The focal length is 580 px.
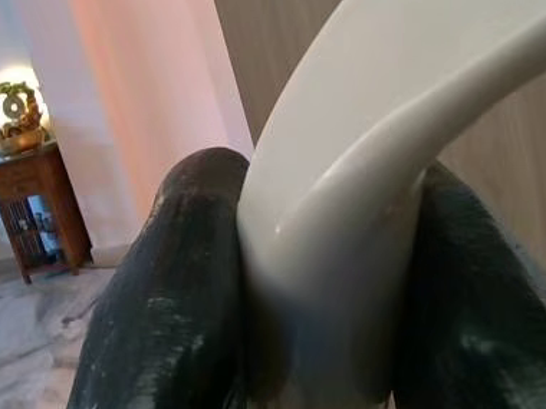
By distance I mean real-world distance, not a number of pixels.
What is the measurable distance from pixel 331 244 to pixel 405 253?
0.010 metres

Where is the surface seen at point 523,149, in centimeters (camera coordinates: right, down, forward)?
(38.5, -8.8, 94.7)

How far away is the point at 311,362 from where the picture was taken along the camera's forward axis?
2.75 inches

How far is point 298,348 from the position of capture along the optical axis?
6.8 cm

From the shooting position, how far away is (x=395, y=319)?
0.069 m

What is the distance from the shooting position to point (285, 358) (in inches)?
2.75

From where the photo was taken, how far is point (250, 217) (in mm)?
66

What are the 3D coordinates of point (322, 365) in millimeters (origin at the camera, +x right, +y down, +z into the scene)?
(5, 18, 70)

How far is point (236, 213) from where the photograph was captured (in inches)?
2.69

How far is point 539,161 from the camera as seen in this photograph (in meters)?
0.952

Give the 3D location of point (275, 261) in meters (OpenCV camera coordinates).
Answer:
(0.000, 0.006, 0.062)

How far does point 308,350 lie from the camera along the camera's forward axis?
0.225 feet

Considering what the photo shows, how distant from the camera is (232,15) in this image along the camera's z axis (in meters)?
0.922
